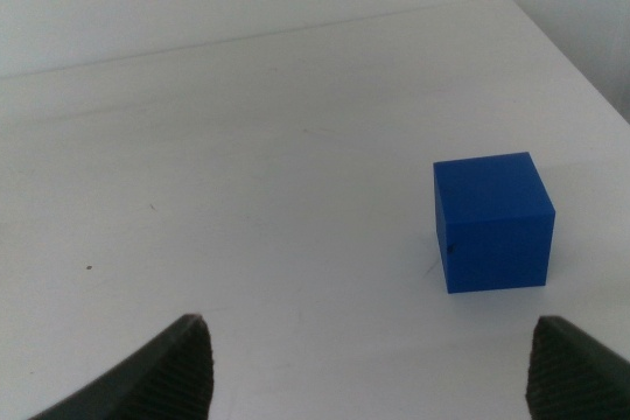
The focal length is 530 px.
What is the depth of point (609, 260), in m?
0.28
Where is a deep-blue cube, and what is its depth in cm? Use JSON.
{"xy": [496, 214], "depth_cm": 24.8}
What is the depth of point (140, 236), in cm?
35.7
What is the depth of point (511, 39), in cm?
51.2
